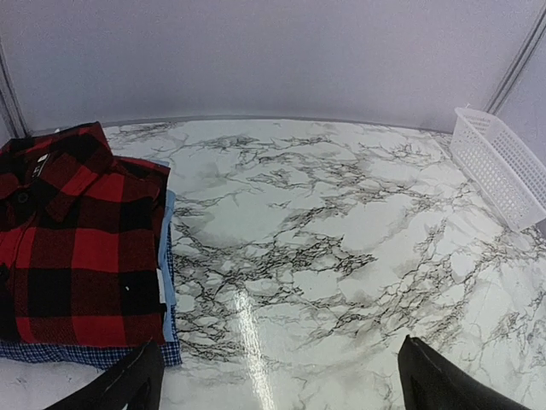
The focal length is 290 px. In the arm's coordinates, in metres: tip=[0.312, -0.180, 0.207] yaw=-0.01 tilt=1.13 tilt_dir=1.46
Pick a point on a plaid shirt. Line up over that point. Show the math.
Plaid shirt: pixel (82, 209)
Where the gripper would land: (240, 392)
Gap right in the picture ≈ -0.156 m
Gap up in the picture ≈ 0.117 m
Picture right, in the arm's axes = (cos(yaw), sin(yaw)) = (cos(-0.01), sin(-0.01)) = (1.000, -0.010)
Picture up, in the arm's axes = (-sin(yaw), cos(yaw)) = (0.010, 1.000)
Move = gap right × picture right + gap up × picture up = -0.156 × (1.000, -0.010) + 0.117 × (0.010, 1.000) = (-0.155, 0.119) m
Target = tip + move = (0.312, -0.180) + (-0.155, 0.119) = (0.157, -0.061) m
Distance to move = √((-0.155)² + 0.119²) = 0.195 m
Lined up before moving (within 0.02 m)? 0.195 ≥ 0.02, so no
